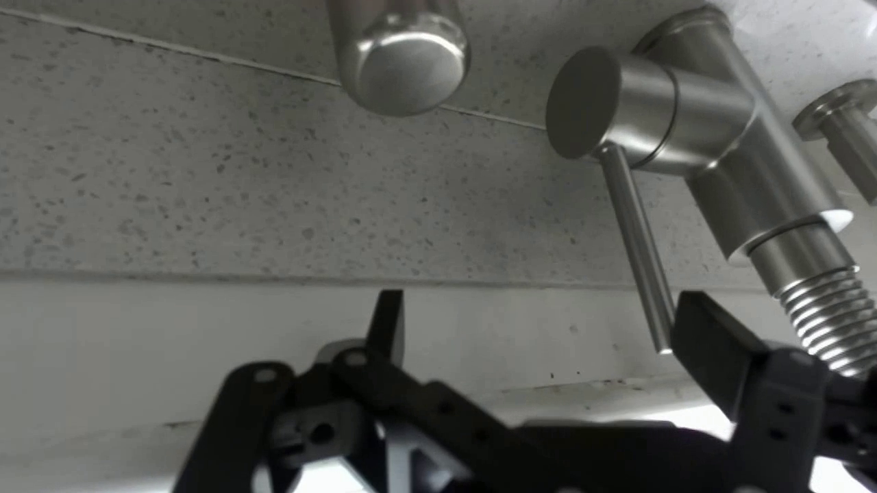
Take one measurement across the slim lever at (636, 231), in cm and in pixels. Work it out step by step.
Real span ≈ 7.8 cm
Opposite edges: (611, 146), (670, 347)
Span in the image = √((670 − 611)² + (347 − 146)²) = 209 px
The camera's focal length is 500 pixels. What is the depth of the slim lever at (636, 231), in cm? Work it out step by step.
Depth = focal length × real span ÷ span in the image = 500 × 7.8 ÷ 209 = 18.7 cm
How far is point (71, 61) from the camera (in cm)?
18.3
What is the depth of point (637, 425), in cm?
9.6
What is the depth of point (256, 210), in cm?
18.6
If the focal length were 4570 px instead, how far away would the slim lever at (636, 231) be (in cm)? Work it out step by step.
Depth = focal length × real span ÷ span in the image = 4570 × 7.8 ÷ 209 = 170.6 cm
